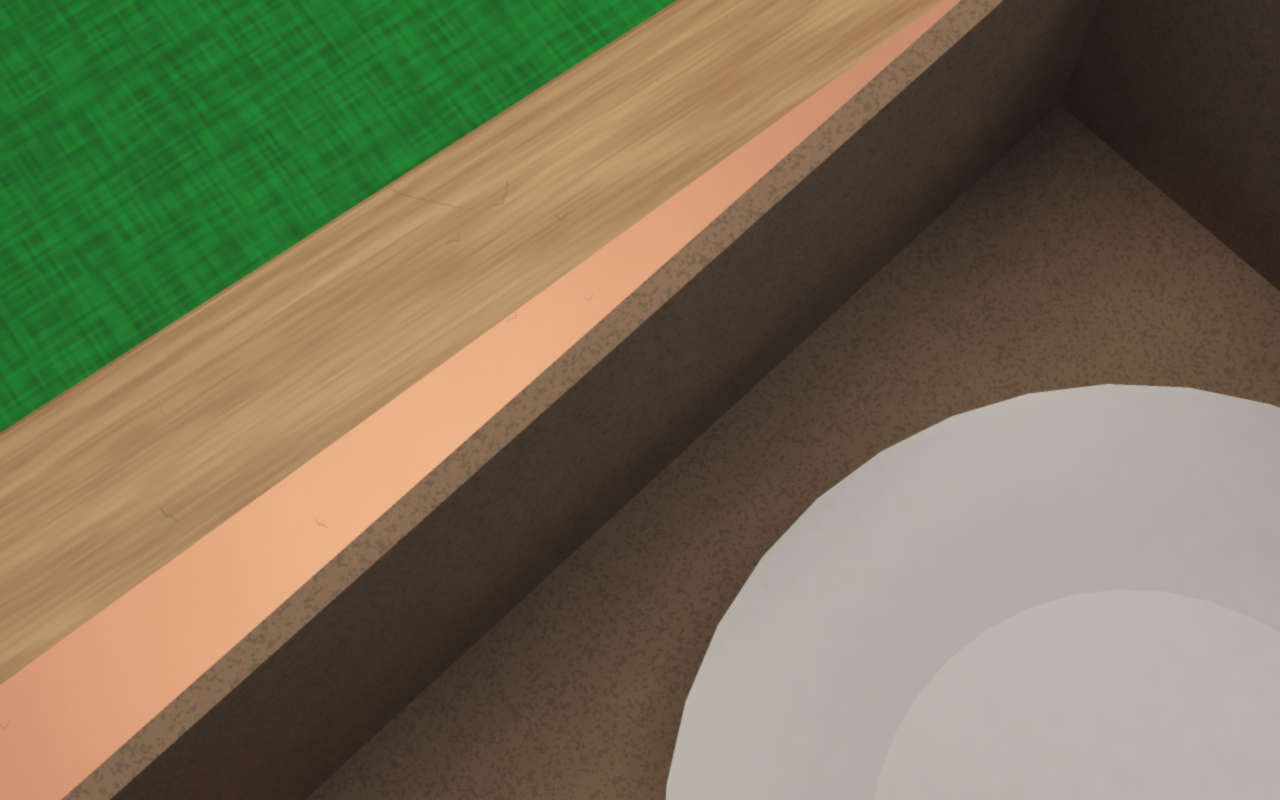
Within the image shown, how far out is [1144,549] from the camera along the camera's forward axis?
51.7 cm

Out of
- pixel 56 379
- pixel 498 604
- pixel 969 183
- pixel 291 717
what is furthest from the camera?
pixel 56 379

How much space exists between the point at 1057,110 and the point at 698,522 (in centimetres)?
16.7

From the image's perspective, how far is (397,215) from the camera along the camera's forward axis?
1.869 feet

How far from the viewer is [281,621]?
15.91 inches

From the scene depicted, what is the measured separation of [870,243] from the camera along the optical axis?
524mm

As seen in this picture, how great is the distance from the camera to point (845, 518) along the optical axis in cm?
51.1

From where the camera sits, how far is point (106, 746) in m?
0.517

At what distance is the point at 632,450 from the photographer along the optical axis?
49.7 cm

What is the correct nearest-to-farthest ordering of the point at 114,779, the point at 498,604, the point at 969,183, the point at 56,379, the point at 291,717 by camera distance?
the point at 114,779 < the point at 291,717 < the point at 498,604 < the point at 969,183 < the point at 56,379

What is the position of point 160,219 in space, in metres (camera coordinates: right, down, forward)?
(-0.324, -0.122, 1.291)

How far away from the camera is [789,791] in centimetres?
49.4

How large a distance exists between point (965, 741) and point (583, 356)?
0.532ft

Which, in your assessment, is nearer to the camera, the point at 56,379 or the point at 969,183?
the point at 969,183

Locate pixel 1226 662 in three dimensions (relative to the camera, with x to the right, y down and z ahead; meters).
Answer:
(0.157, 0.070, 0.510)

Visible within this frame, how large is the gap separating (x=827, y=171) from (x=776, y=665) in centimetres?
13.5

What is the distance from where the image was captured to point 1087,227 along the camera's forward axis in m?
0.558

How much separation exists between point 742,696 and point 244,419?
16.6 cm

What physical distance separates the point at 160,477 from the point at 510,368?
10.4cm

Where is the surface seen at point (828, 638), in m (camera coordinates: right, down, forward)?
(0.050, 0.063, 0.506)

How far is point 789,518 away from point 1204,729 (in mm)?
123

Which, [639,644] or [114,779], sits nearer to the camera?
[114,779]

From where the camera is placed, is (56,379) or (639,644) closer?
(639,644)
